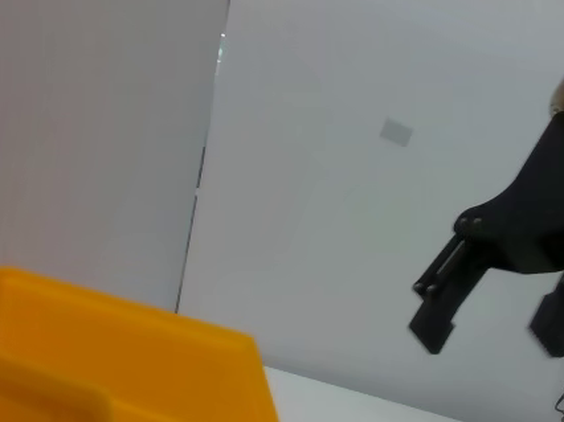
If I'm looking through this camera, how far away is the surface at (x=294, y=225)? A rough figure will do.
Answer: About 0.83 metres.
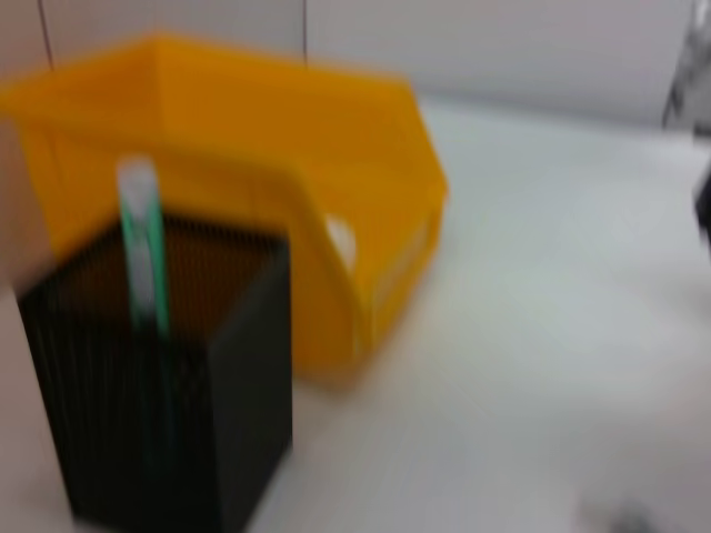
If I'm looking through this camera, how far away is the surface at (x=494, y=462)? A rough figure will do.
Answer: About 0.29 metres.
